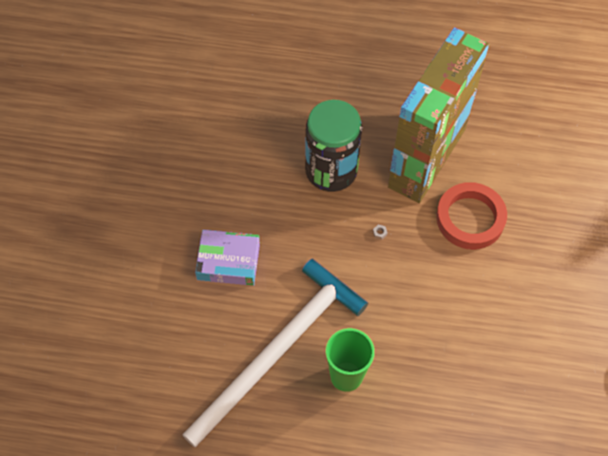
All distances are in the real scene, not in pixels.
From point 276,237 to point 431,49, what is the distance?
451 millimetres

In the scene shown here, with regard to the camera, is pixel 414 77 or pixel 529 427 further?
pixel 414 77

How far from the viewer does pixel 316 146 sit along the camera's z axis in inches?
56.57

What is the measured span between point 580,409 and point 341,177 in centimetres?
49.5

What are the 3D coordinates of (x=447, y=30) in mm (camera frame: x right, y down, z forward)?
(253, -347, 1698)

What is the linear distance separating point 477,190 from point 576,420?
15.02 inches

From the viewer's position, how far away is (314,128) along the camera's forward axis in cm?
142.8

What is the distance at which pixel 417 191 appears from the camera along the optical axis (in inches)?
59.43

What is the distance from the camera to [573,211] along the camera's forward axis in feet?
5.031

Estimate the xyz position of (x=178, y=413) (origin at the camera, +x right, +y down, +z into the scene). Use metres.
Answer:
(-0.180, 0.265, 1.378)

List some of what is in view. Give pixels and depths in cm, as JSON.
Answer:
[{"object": "jar", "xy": [332, 145], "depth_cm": 142.5}, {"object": "hammer", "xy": [278, 346], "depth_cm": 139.9}]

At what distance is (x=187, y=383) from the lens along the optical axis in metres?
1.399

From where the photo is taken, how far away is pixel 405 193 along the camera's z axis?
153.5cm

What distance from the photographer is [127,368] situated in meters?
1.409

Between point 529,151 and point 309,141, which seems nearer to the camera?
point 309,141

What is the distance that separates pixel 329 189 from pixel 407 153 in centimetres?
15.7

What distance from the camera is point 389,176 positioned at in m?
1.518

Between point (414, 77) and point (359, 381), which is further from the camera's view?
point (414, 77)
